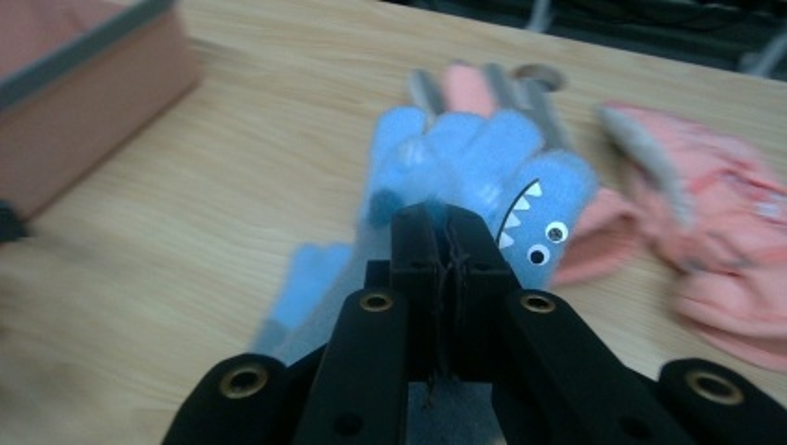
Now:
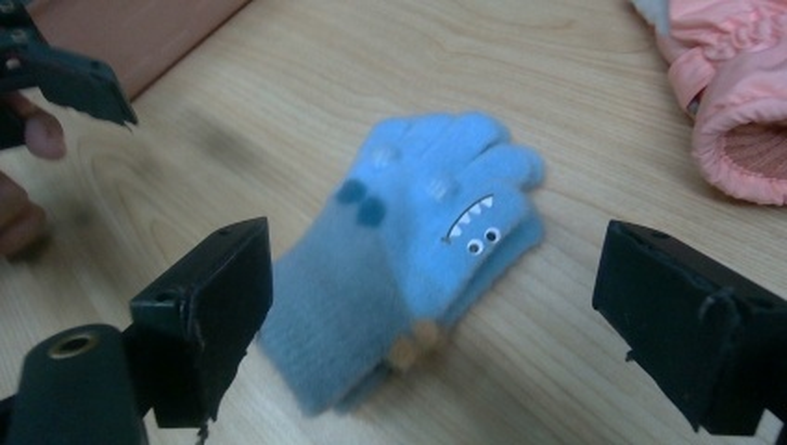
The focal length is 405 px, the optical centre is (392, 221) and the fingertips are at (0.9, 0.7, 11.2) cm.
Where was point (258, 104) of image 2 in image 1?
[161, 238]
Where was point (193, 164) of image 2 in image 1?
[100, 302]
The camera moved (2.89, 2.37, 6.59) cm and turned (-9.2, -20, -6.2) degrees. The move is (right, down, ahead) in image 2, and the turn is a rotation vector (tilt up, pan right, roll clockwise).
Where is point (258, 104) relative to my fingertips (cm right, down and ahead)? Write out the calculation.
In image 1: (161, 238)
Lens distortion: small
With the camera's turn undone = (161, 238) rotated by (9.2, 20, 6.2) degrees = (324, 159)
Shift in x = 324 - 258 = 66 px
Pixels from centre = 324 - 392 = -68 px
Depth = (focal length × move right - pixels from centre × move ahead) / shift = (405 × 2.89 - (-68) × 6.59) / 66 = (1170.45 - (-448.12)) / 66 = 1618.57 / 66 = 24.5 cm
Right of the camera = (x - centre x) × depth / focal length = (258 - 392) × 24.5 / 405 = -8.1 cm
Down from the camera = (y - centre y) × depth / focal length = (104 - 221) × 24.5 / 405 = -7.1 cm
Offset = (right, down, depth) - fingertips = (-8.1, -7.1, 24.5) - (0.9, 0.7, 11.2) = (-9.0, -7.8, 13.3) cm
Would the fingertips close on that exact spot? no
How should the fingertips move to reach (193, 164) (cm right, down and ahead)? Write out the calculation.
In image 1: (100, 302)
Lens distortion: small
With the camera's turn undone = (100, 302) rotated by (9.2, 20, 6.2) degrees = (277, 208)
Shift in x = 277 - 193 = 84 px
Pixels from centre = 277 - 392 = -115 px
Depth = (focal length × move right - pixels from centre × move ahead) / shift = (405 × 2.89 - (-115) × 6.59) / 84 = (1170.45 - (-757.85)) / 84 = 1928.3 / 84 = 23.0 cm
Right of the camera = (x - centre x) × depth / focal length = (193 - 392) × 23.0 / 405 = -11.3 cm
Down from the camera = (y - centre y) × depth / focal length = (164 - 221) × 23.0 / 405 = -3.2 cm
Offset = (right, down, depth) - fingertips = (-11.3, -3.2, 23.0) - (0.9, 0.7, 11.2) = (-12.2, -3.9, 11.8) cm
Would the fingertips close on that exact spot? no
